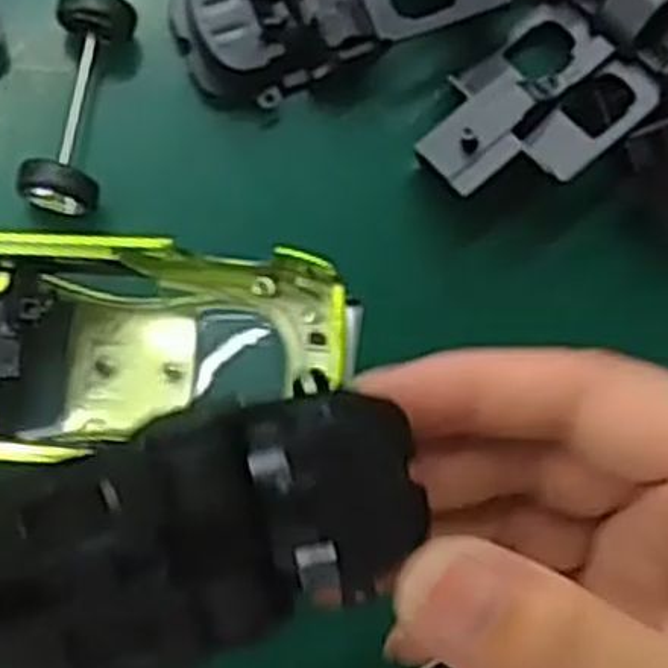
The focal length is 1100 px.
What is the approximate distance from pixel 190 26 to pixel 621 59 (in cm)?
11.2

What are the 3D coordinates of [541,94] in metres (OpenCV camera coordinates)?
(0.053, -0.061, 0.290)

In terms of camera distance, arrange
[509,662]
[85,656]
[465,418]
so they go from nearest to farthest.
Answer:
[509,662], [85,656], [465,418]

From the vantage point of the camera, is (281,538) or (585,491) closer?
(281,538)

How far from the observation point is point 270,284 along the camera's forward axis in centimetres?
26.3

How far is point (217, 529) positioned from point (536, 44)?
182 millimetres

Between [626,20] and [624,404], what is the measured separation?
0.442 feet

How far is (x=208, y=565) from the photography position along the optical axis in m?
0.183

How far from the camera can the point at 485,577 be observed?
15.7 cm

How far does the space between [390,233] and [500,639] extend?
0.519 ft

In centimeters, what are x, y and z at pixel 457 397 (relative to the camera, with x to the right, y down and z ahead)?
(2.3, 1.2, 20.4)

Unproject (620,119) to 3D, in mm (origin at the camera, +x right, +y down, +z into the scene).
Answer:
(74, -55, 290)

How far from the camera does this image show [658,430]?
19.2 cm

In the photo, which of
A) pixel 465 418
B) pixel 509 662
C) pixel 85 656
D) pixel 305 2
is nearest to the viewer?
pixel 509 662

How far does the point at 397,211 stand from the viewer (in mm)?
300

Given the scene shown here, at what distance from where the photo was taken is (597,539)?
0.722ft

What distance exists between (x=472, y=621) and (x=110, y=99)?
191mm

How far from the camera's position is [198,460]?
182 mm

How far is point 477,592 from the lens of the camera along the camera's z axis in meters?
0.157

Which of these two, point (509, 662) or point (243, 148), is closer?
point (509, 662)

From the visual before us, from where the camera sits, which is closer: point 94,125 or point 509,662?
point 509,662

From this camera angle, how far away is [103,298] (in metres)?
0.276

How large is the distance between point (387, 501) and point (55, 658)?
0.206 ft
